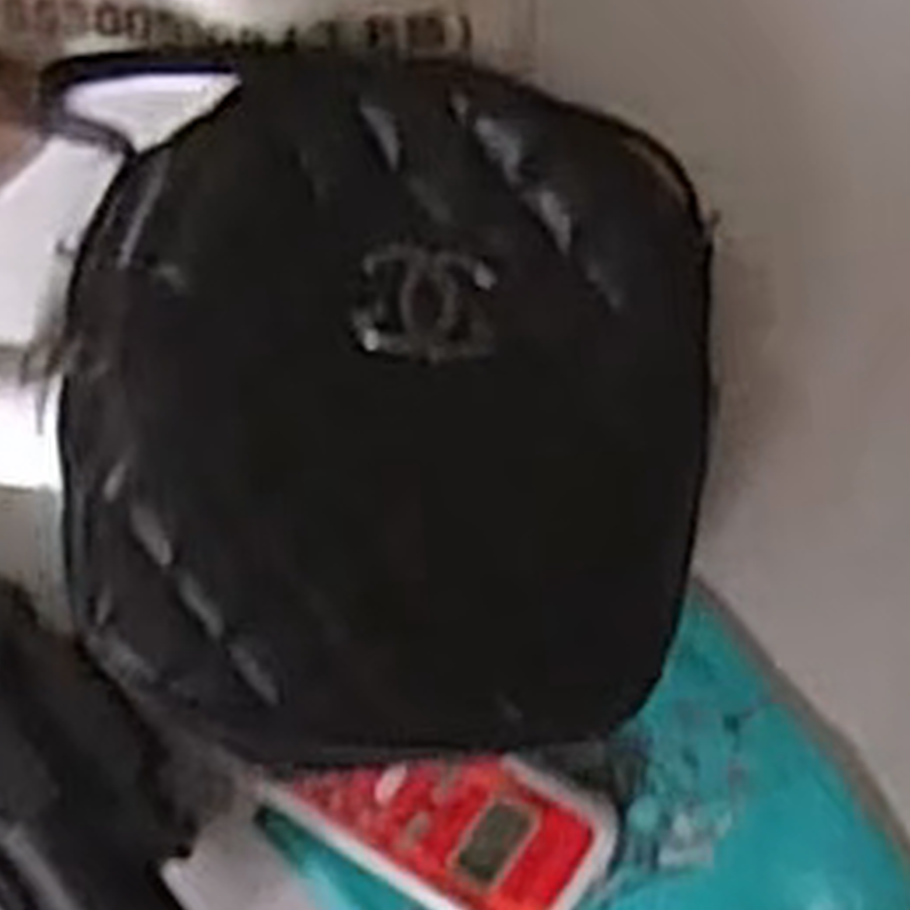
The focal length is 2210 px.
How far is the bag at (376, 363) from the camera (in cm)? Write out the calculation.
Edge pixels: (376, 56), (376, 764)
Actual size: about 19.8 cm
Size in pixels = 764 - 56 = 708 px
Distance = focal length * actual size / size in pixels = 2210 * 19.8 / 708 = 61.8 cm
